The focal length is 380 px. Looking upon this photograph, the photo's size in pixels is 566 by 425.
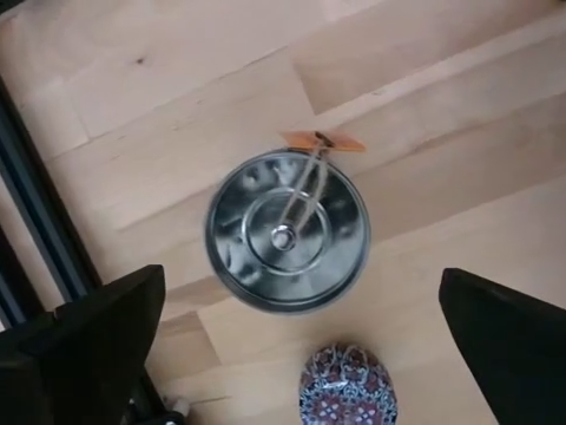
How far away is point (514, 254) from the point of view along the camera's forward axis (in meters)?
0.259

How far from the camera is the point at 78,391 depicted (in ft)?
0.217

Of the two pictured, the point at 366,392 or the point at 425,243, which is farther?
the point at 425,243

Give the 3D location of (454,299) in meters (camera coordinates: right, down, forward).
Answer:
(0.045, 0.023, 0.102)

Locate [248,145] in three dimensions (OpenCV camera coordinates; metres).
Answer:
(-0.024, -0.045, 0.256)

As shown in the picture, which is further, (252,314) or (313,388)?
(252,314)

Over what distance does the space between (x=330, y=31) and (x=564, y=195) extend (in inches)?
7.17

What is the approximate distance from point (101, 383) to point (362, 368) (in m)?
0.200

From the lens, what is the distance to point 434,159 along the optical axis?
0.825 ft

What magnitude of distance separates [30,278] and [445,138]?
1.037 ft

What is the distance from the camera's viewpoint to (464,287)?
97 mm

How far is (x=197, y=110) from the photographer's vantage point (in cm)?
25.5

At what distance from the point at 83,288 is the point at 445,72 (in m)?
0.281

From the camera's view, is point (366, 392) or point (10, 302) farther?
point (10, 302)

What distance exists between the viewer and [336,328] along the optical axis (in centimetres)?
27.6

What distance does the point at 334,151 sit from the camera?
0.252 meters

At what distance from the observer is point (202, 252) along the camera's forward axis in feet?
0.892
